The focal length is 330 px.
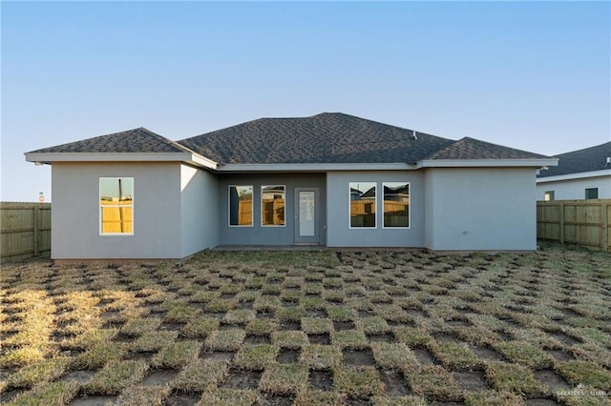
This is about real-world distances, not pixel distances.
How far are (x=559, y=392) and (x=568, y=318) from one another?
2279 mm

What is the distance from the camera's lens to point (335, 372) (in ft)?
9.91

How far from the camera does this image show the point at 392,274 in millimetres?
7250

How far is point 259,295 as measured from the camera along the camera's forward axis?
5.63 meters

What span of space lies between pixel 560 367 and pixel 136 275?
736 cm

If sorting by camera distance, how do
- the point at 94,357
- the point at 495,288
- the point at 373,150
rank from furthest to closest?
1. the point at 373,150
2. the point at 495,288
3. the point at 94,357

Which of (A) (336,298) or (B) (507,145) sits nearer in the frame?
(A) (336,298)

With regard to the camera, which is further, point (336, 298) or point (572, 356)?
point (336, 298)

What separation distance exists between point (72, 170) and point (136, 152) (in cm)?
192

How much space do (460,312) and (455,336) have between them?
1022mm

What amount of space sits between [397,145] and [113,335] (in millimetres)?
10317

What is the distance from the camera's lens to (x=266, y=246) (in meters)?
11.5

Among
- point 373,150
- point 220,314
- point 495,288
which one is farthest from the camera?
point 373,150

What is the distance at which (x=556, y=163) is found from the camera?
9.52 m

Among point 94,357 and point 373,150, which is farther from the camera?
point 373,150

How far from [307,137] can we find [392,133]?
336cm

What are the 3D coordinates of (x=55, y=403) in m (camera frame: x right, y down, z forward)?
(-1.92, 1.55, 2.52)

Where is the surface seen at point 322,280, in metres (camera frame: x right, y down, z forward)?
(0.34, 1.60, 6.75)

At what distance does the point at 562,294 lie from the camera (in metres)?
5.61

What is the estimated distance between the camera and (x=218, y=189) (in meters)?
11.8

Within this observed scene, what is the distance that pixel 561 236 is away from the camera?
1201 cm

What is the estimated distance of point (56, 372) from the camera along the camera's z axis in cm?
302

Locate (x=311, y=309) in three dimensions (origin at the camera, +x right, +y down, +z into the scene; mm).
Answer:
(94, 1611, 4957)
